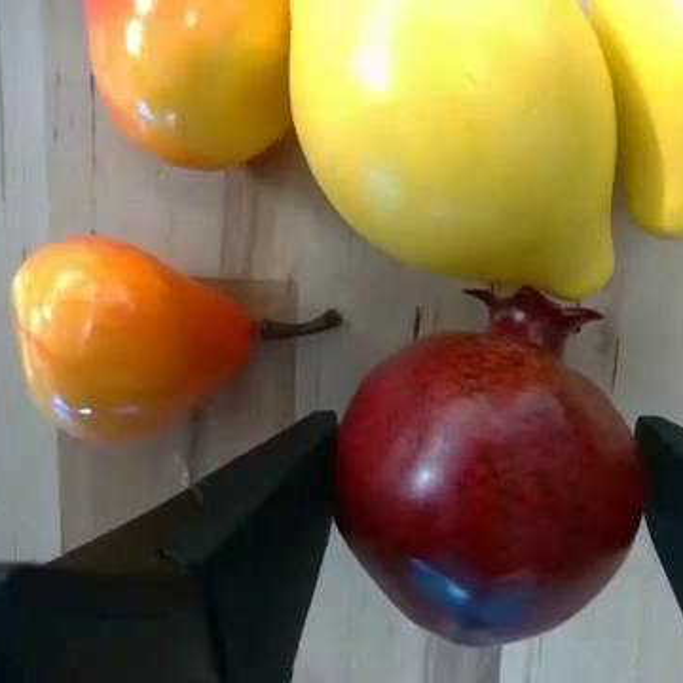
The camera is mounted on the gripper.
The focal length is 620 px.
The dark red pomegranate seen at (492, 482) closer than 2 cm to the fingertips? Return JSON.
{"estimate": false}
Where's the smooth yellow plastic lemon seen at (454, 107) relative to you, gripper frame, all three ways? I need it in centimeters. Return JSON. Count right and up and forward as positive.
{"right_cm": -0.8, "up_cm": 5.7, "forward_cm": -1.8}
